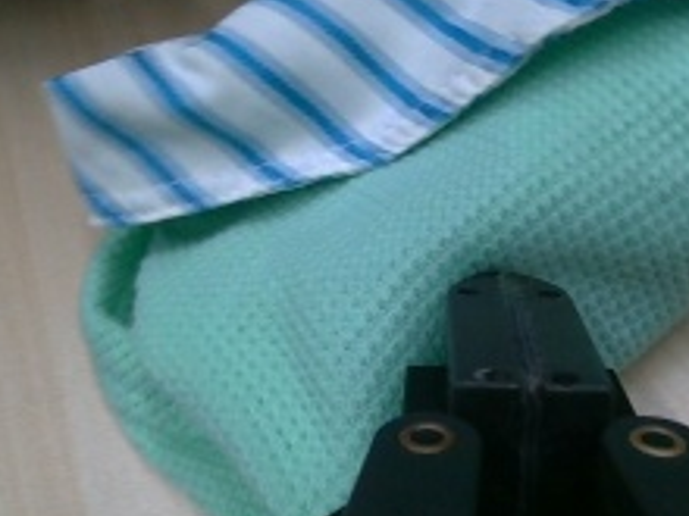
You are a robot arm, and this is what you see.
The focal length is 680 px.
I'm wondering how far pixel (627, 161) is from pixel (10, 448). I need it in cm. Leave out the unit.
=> 13.1
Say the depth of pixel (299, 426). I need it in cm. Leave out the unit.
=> 9.1
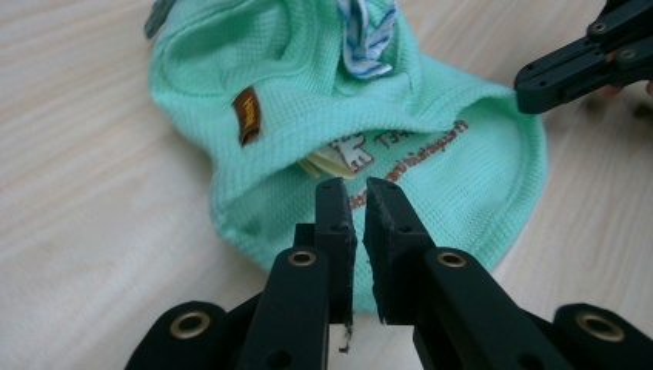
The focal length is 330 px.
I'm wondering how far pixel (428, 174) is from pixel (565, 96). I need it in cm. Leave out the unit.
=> 8.7
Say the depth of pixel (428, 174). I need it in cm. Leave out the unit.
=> 16.6
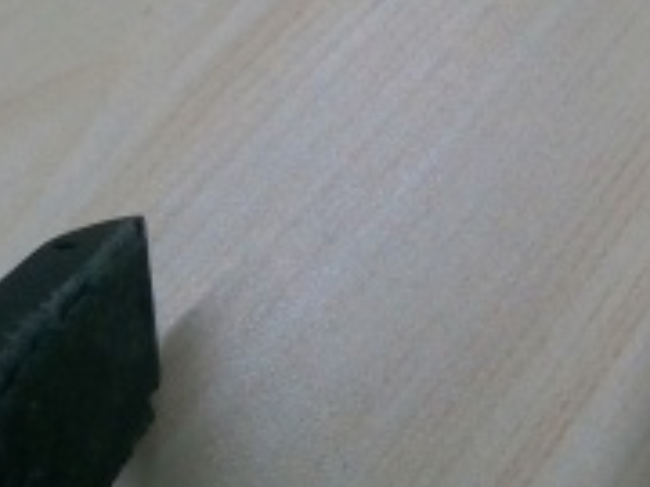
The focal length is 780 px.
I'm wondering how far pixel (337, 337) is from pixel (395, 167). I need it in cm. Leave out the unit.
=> 2.7
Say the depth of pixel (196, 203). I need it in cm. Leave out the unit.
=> 11.6
